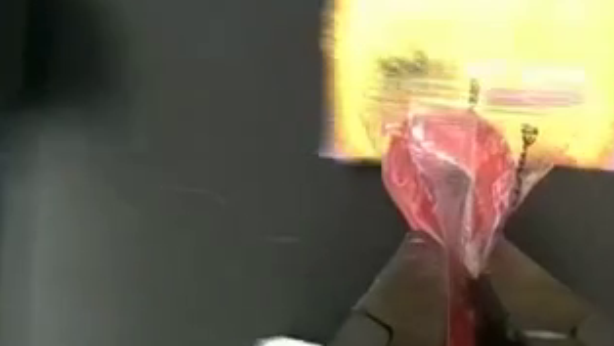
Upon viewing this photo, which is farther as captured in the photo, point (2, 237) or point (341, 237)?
point (2, 237)

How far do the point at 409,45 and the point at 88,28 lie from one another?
96mm

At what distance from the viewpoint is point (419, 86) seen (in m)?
0.145

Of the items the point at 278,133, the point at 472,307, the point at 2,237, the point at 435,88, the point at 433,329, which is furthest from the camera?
the point at 2,237

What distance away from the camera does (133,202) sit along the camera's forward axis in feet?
0.587

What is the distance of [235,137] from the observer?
17.2cm

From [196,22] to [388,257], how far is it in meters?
0.083

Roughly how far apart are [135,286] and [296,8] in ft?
0.280

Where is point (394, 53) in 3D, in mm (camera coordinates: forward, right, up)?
(148, 21, 28)

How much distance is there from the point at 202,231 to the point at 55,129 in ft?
0.176

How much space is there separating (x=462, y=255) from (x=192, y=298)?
99 mm

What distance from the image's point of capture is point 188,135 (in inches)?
6.95

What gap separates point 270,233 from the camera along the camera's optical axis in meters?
0.167

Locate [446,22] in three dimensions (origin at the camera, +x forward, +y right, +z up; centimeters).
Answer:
(14.5, 3.3, 3.5)

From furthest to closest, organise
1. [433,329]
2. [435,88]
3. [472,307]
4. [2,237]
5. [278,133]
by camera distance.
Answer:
[2,237] > [278,133] > [435,88] > [472,307] > [433,329]

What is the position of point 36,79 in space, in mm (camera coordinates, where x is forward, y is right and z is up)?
(193, -76, 27)

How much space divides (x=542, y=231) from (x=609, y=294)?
21 millimetres

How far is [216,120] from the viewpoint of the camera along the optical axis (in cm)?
17.5

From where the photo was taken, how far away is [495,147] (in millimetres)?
134

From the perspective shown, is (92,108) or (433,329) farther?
(92,108)

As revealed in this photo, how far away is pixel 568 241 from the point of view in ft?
0.474

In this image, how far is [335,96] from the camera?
0.165 metres

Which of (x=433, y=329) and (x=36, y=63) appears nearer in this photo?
(x=433, y=329)
